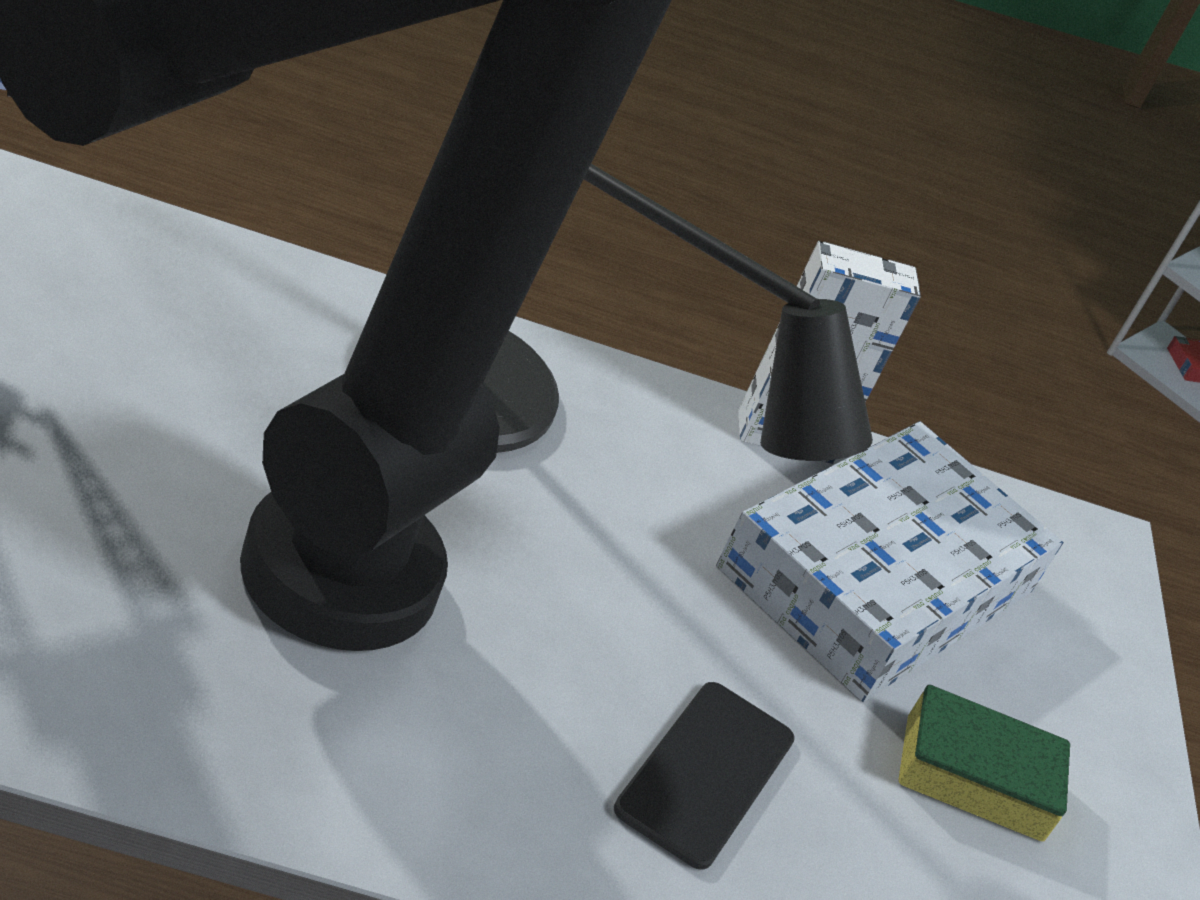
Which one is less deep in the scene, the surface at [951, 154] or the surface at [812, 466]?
the surface at [812, 466]
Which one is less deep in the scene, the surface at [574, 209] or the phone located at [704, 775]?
the phone located at [704, 775]
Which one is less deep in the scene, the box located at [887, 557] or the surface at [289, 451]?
the surface at [289, 451]
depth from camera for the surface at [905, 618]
1.40 meters
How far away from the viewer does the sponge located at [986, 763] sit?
1.35 meters
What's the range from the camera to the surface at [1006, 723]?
1.39 meters
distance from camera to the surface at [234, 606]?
1.30 meters
